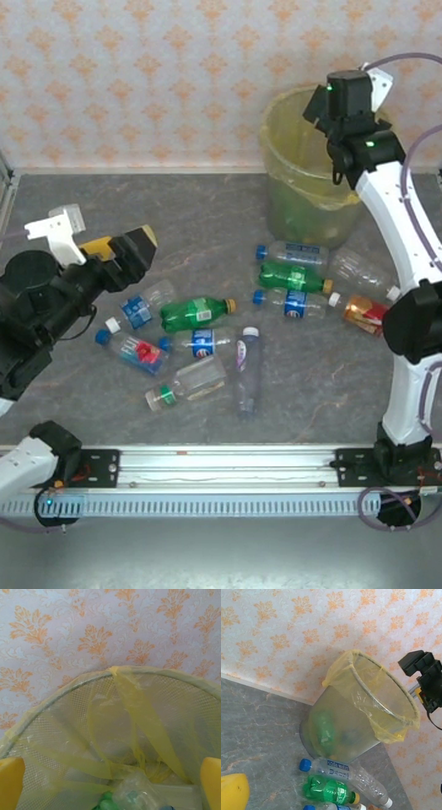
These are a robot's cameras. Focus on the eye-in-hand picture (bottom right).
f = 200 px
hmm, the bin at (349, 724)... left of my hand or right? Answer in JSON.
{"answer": "right"}

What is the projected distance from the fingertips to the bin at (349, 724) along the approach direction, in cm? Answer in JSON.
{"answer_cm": 36.3}

